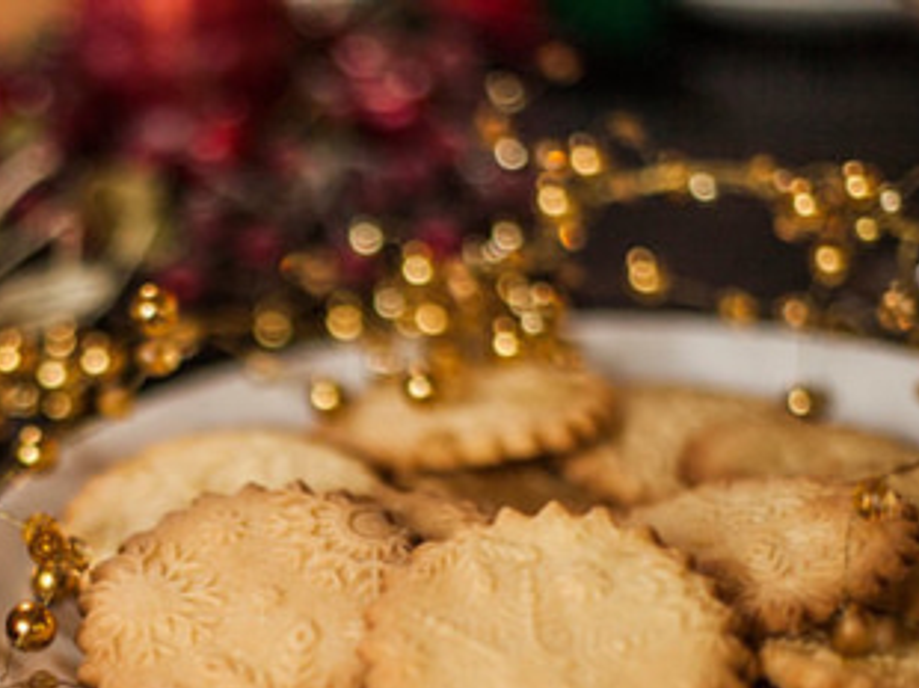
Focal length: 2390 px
| depth at the shortbread cookie at <555, 659> | 52.5 centimeters |
